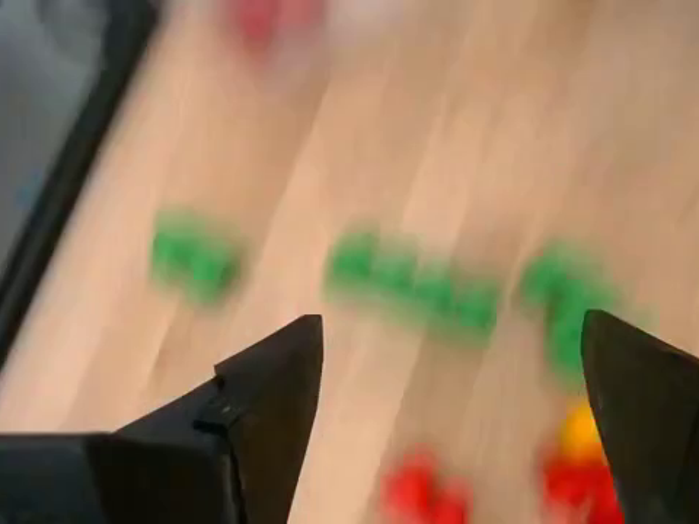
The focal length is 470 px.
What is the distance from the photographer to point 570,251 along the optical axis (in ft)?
1.18

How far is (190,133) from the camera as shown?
0.41 metres

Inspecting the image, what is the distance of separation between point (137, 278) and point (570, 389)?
0.35 m

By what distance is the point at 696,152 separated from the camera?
1.191ft

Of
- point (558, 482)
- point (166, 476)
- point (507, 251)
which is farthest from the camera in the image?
point (507, 251)

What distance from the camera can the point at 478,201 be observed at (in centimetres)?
37.5

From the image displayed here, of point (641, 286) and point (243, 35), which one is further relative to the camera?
point (243, 35)

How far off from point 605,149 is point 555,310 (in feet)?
0.47

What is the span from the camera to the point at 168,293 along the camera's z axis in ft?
1.27

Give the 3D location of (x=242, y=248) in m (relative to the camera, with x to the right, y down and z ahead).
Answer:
(-0.085, -0.011, 0.388)

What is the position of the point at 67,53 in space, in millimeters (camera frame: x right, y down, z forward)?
(-249, -185, 436)

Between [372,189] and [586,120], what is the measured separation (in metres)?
0.19

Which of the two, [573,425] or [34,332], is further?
[34,332]

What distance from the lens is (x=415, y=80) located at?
1.306ft

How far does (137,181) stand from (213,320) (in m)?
0.14

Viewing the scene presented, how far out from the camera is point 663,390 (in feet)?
0.23

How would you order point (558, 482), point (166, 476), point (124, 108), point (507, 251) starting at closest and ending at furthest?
point (166, 476) < point (558, 482) < point (507, 251) < point (124, 108)

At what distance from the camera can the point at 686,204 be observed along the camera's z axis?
35.7 centimetres

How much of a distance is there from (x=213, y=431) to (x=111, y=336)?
14.47 inches

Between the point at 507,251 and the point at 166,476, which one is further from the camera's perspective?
the point at 507,251

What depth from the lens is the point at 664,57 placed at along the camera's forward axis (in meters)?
0.38

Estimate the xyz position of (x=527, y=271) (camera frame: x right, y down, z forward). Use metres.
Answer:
(0.140, 0.007, 0.359)

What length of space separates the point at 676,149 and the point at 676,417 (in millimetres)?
389
